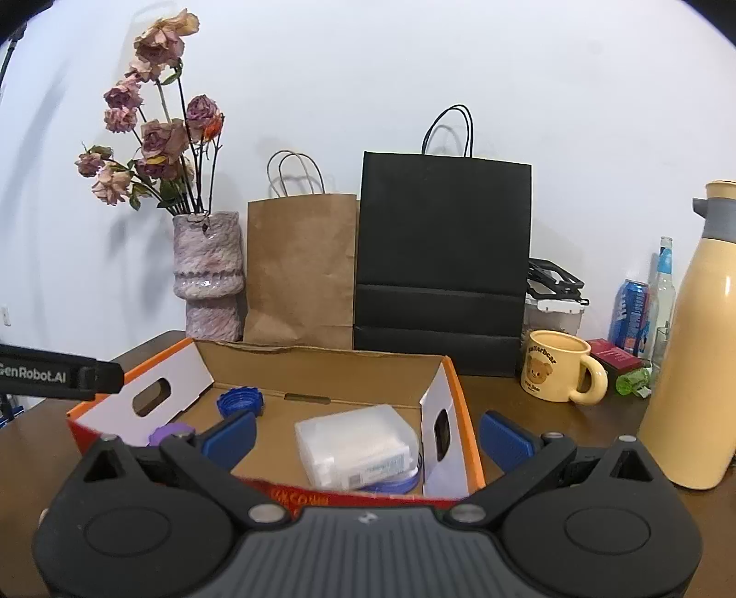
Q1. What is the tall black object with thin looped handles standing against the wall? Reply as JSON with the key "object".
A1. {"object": "paper shopping bag"}

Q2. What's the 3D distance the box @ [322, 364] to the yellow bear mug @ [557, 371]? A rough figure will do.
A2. 304 millimetres

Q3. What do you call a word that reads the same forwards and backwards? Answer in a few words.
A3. A palindrome

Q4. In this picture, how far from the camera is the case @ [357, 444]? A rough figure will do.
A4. 239 millimetres

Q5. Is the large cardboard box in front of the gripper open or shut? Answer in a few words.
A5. Open at the top

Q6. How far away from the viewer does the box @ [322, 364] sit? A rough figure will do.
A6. 398 millimetres

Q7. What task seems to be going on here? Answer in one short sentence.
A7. A gripper seems to be about to pick up or place items in a cardboard box.

